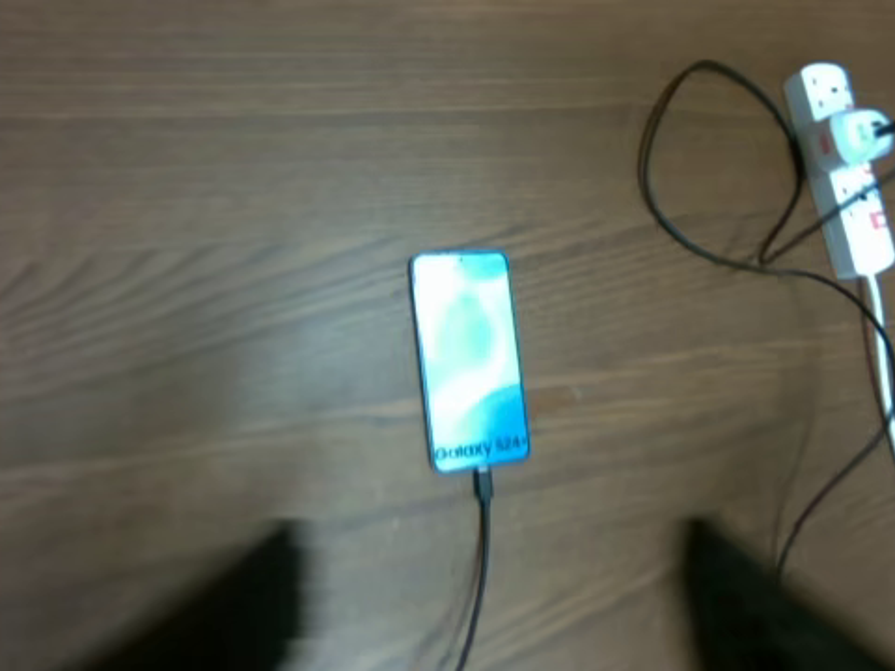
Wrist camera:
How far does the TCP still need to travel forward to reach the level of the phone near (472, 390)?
30.8 centimetres

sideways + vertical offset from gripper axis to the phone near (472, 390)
left by 0.6 centimetres and down by 15.7 centimetres

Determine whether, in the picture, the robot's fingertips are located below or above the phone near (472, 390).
below

